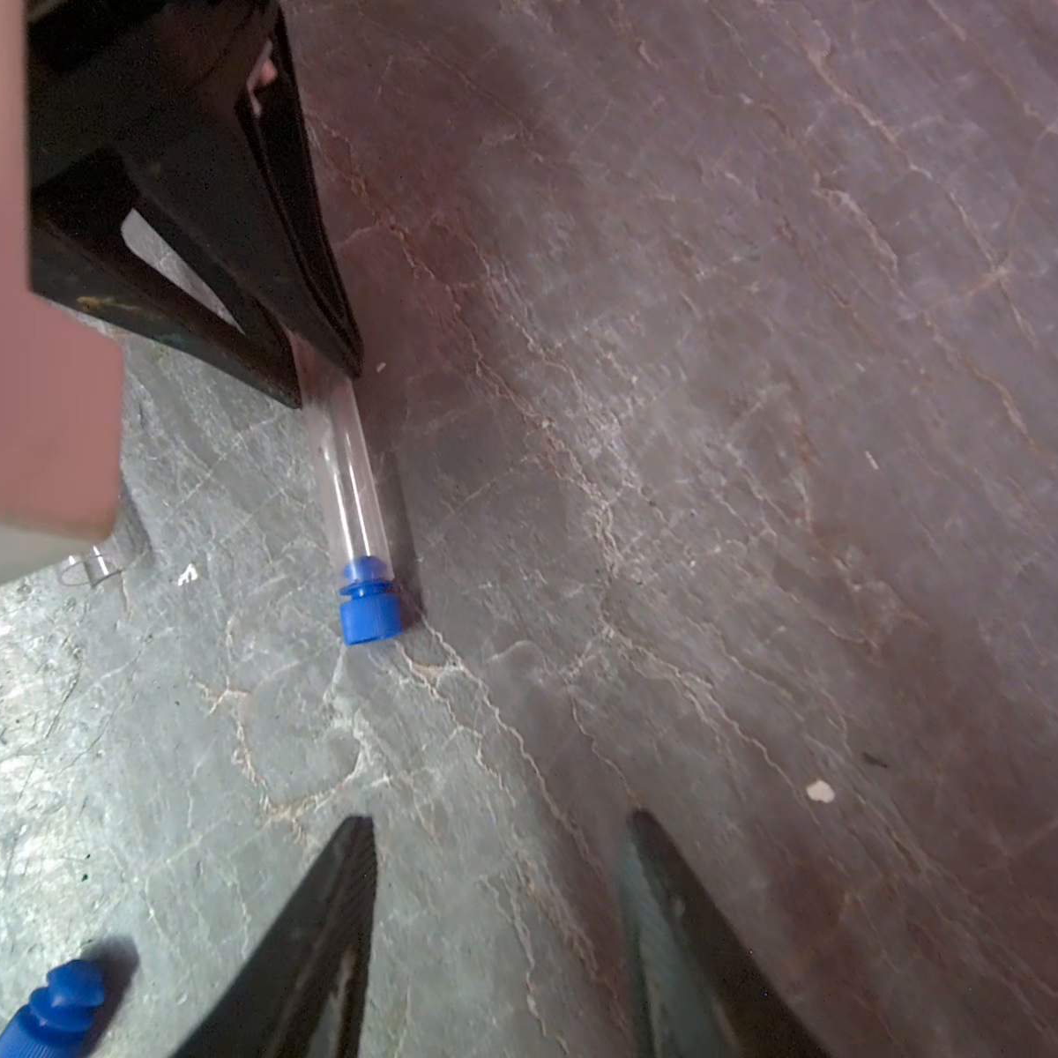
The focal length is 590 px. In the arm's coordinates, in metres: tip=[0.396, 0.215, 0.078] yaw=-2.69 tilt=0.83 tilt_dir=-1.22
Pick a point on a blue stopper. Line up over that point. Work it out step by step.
Blue stopper: at (372, 619)
Going straight down, the gripper lands at: (466, 824)
Offset right in the picture ≈ -0.027 m
Offset up in the picture ≈ 0.048 m
Picture right, in the arm's axes = (cos(yaw), sin(yaw)) = (cos(-2.69), sin(-2.69)) = (-0.900, -0.436)
Picture up, in the arm's axes = (-sin(yaw), cos(yaw)) = (0.436, -0.900)
Move = offset right × picture right + offset up × picture up = -0.027 × (-0.900, -0.436) + 0.048 × (0.436, -0.900) = (0.045, -0.031) m
Goal = tip + move = (0.396, 0.215) + (0.045, -0.031) = (0.441, 0.184) m
Distance to move = √(0.045² + (-0.031)²) = 0.055 m
Already lined up (within 0.02 m)? 0.055 ≥ 0.02, so no
